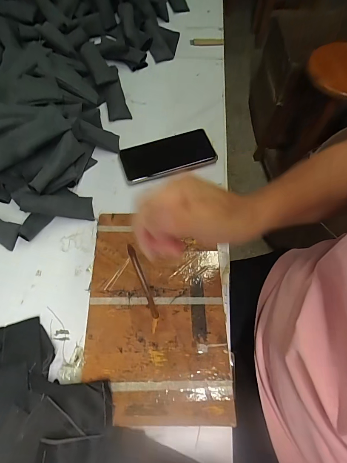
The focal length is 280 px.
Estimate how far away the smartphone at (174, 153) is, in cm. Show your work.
Edges: (122, 168), (212, 144)
Actual size parallel to the image plane ≈ 15.9 cm
Apparent size = √((212 − 122)² + (168 − 144)²) = 93 px
Distance from the camera = focal length × actual size ÷ apparent size = 280 × 15.9 ÷ 93 = 47.9 cm
